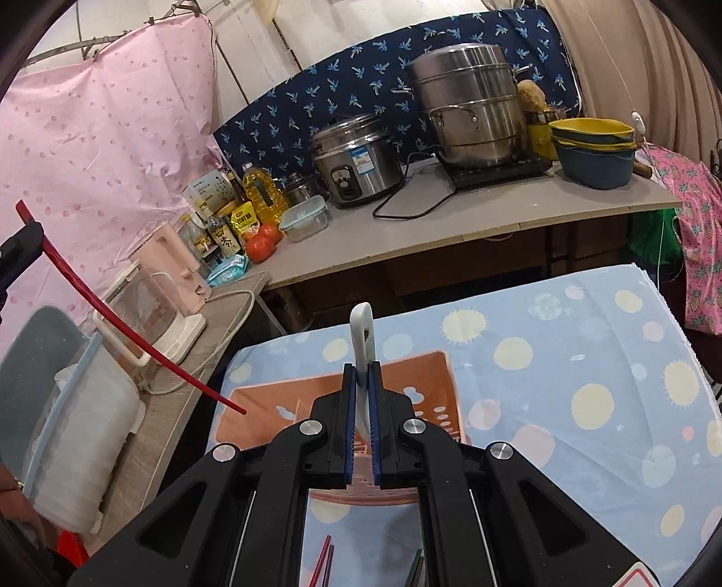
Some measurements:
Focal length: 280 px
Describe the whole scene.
A black gripper holds a white-handled object over an orange plastic basket on a table covered with a patterned cloth. Behind it, a counter holds a rice cooker, a large steamer pot, bottles, tomatoes and stacked basins. Patterned cloths hang on the walls, and a pale plastic tub sits on the left.
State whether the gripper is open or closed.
The gripper is nearly closed, with its jaws gripping a white handle.
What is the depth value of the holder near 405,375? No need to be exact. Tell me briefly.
0.19 m from the camera.
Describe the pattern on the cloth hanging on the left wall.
It is pale pink with a scattered pattern of small darker pink marks.
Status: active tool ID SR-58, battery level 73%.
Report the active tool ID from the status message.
The active tool ID is SR-58.
